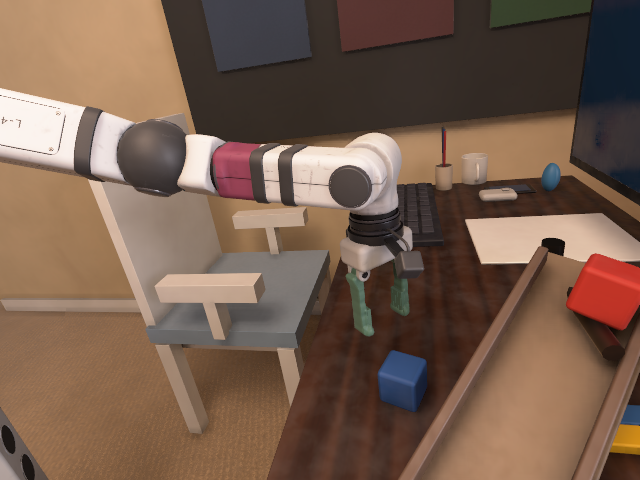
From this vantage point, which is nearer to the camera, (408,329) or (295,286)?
(408,329)

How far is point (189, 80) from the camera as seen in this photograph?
1.58 m

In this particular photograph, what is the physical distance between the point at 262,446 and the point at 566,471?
3.978 feet

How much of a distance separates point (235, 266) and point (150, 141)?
1.22 metres

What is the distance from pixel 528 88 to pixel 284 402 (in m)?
1.51

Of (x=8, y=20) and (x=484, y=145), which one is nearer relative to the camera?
(x=484, y=145)

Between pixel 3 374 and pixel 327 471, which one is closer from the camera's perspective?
pixel 327 471

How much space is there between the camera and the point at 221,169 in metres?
0.41

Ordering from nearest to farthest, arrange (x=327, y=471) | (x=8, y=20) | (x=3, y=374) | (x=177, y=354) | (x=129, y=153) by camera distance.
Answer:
(x=129, y=153), (x=327, y=471), (x=177, y=354), (x=8, y=20), (x=3, y=374)

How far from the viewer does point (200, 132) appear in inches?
65.88

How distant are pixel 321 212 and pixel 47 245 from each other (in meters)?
1.73

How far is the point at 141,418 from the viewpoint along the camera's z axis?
1530 mm

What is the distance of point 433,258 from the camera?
88.8 cm

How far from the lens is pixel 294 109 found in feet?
5.07

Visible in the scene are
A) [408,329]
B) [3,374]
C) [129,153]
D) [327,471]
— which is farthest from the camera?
[3,374]

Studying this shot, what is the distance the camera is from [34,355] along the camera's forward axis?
2.04 m

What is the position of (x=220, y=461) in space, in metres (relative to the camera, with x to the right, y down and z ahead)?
(-0.350, 0.779, 1.305)

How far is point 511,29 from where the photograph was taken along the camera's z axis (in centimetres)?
128.0

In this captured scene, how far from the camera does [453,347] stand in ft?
2.00

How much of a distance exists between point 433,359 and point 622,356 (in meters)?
0.27

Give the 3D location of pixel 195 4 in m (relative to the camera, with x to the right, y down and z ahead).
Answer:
(-0.487, -0.921, 1.451)

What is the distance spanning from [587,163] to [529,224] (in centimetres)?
24.1

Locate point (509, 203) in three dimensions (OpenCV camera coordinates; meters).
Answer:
(0.579, -0.112, 1.134)
